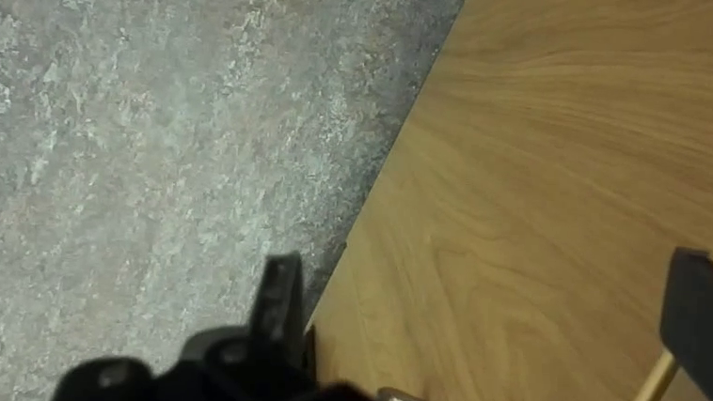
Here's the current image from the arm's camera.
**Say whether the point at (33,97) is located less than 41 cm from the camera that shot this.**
Nope

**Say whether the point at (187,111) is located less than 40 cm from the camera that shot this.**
Nope

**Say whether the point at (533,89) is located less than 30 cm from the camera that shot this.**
Nope

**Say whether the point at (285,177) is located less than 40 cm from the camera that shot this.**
Nope

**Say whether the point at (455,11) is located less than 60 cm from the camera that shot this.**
Nope

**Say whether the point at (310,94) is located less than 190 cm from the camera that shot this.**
Yep

